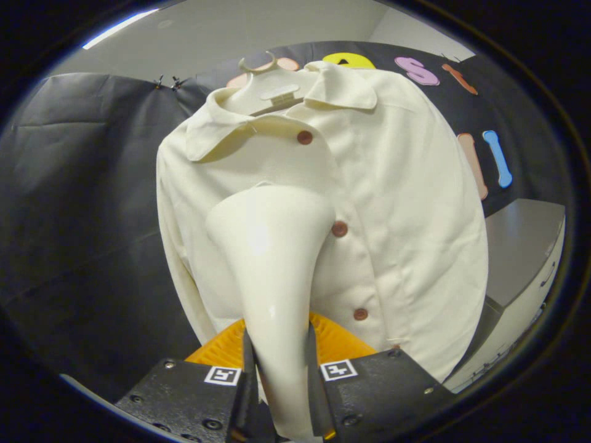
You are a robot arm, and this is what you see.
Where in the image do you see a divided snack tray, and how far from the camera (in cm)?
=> The camera can't see the divided snack tray from here.
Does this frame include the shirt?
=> yes
